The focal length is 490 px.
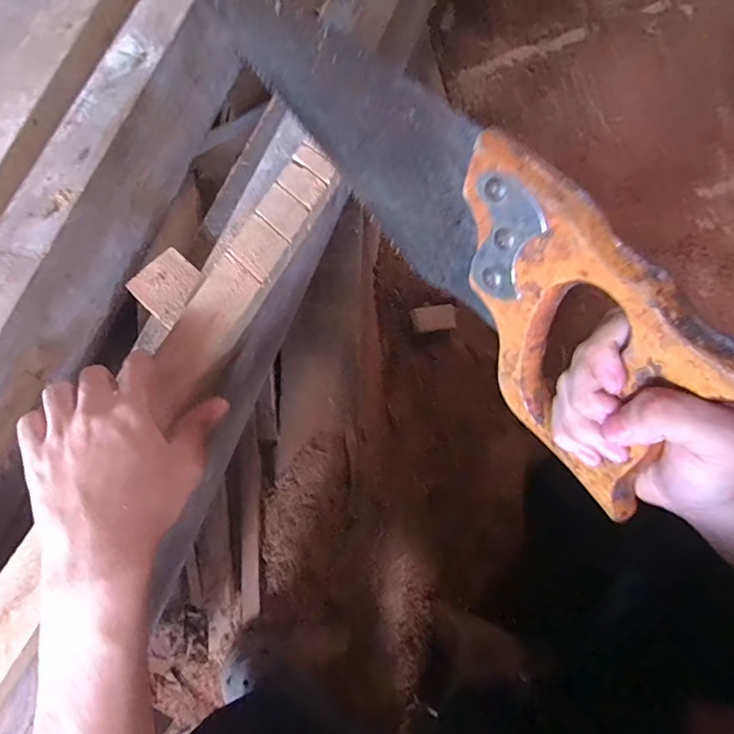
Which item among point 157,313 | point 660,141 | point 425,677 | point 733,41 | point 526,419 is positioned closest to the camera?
point 526,419

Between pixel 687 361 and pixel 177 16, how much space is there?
51.3 centimetres

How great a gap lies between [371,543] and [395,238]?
19.83 inches

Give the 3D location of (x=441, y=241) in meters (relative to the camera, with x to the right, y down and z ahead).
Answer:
(0.045, -0.079, 0.308)

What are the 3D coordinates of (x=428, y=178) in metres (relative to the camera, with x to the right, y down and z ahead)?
(0.036, -0.114, 0.295)

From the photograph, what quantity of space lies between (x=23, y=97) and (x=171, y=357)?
0.30 metres

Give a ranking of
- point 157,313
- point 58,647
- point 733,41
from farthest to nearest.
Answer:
point 733,41
point 157,313
point 58,647

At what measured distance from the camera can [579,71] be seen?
96.8 cm

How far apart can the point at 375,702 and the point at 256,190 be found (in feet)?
2.06

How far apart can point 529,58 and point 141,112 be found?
2.679ft

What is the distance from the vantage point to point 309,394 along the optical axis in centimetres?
73.2

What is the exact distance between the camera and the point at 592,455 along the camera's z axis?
27.2 cm

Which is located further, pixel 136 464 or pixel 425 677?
pixel 425 677

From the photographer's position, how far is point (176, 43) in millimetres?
450

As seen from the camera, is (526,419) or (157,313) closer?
(526,419)

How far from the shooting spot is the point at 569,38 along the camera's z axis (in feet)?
3.31

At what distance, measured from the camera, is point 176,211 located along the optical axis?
551 mm

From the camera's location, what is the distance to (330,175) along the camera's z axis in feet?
1.24

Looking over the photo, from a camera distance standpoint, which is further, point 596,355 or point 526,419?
point 526,419

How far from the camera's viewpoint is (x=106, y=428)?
0.27 meters

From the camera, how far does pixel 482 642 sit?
596mm

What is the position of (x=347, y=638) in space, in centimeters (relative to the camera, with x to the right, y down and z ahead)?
(-2.9, 35.3, 67.2)

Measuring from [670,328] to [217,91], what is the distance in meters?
0.57
